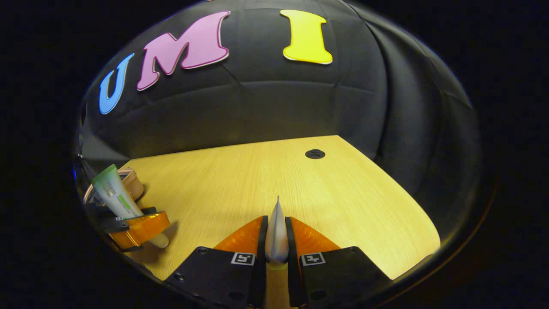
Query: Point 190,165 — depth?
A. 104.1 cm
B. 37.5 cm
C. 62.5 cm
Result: B
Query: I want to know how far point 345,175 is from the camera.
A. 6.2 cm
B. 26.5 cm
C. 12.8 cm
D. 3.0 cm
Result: B
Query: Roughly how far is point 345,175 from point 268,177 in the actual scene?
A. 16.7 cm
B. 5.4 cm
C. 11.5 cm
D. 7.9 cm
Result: A
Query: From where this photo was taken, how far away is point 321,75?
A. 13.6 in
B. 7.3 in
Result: A
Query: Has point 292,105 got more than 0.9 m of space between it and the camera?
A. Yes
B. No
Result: B
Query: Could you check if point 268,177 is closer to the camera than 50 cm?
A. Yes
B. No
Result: A
